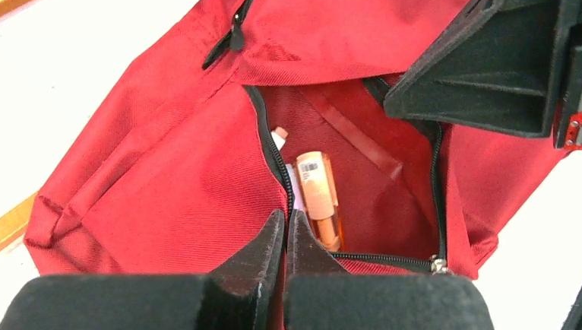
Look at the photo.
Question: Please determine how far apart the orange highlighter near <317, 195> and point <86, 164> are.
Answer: 6.5 inches

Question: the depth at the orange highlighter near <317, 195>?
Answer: 9.3 inches

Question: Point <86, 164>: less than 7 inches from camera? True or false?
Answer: false

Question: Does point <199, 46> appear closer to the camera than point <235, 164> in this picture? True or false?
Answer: false

